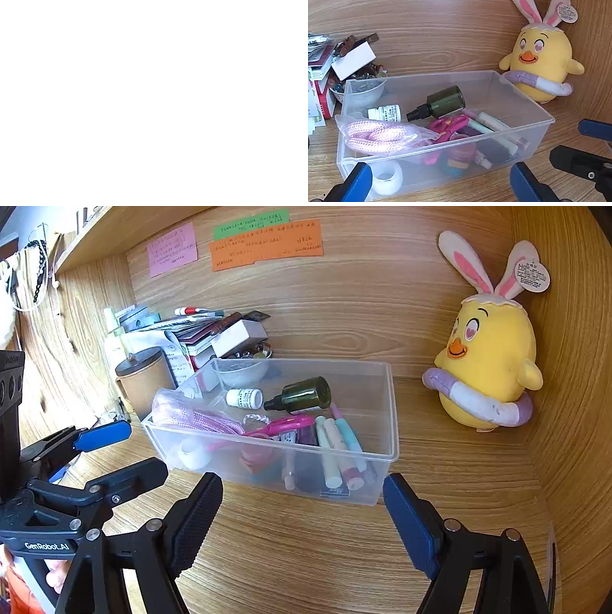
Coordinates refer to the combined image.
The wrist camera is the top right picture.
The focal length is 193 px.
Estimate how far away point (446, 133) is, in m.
0.24
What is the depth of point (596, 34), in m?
0.29
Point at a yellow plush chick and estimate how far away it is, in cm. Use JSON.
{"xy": [542, 60], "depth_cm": 34.0}
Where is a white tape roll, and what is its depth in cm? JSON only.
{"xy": [388, 177], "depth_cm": 17.3}
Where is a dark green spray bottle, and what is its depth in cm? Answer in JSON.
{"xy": [444, 101], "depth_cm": 30.3}
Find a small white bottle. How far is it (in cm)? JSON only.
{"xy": [385, 112], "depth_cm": 28.3}
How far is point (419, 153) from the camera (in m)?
0.16
